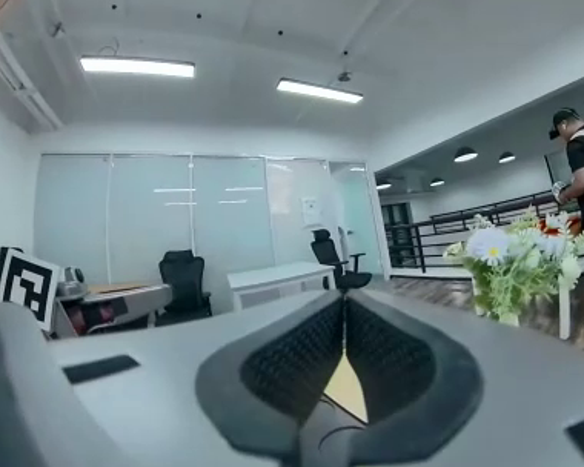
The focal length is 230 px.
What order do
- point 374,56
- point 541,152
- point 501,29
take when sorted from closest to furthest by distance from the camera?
1. point 501,29
2. point 374,56
3. point 541,152

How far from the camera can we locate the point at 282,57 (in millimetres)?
2508

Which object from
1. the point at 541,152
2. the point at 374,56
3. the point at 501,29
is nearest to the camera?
the point at 501,29

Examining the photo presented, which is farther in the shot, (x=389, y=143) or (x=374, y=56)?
(x=389, y=143)

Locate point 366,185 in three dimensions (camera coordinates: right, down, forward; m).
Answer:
(1.380, -0.882, 4.119)

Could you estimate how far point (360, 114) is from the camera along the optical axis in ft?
13.614

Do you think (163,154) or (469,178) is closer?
(163,154)

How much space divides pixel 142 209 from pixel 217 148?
1.311 metres

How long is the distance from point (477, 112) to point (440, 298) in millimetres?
2443

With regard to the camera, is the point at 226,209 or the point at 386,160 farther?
the point at 386,160

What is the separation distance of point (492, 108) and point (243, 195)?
354.2 centimetres

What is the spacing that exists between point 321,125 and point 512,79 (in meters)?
3.100

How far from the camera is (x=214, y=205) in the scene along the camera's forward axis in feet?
10.424

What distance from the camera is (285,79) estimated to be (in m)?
2.221

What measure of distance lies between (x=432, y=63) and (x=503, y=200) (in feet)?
13.411

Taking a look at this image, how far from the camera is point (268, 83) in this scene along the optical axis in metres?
3.186

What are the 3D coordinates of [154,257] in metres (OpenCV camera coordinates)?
(-1.708, 0.343, 2.876)

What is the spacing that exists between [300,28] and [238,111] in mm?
1594

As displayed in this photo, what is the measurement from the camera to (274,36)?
2.377m

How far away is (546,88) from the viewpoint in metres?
1.206

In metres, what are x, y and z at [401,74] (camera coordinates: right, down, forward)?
(1.788, -2.665, 3.015)

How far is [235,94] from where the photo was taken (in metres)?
3.365

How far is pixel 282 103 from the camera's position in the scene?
3.616m
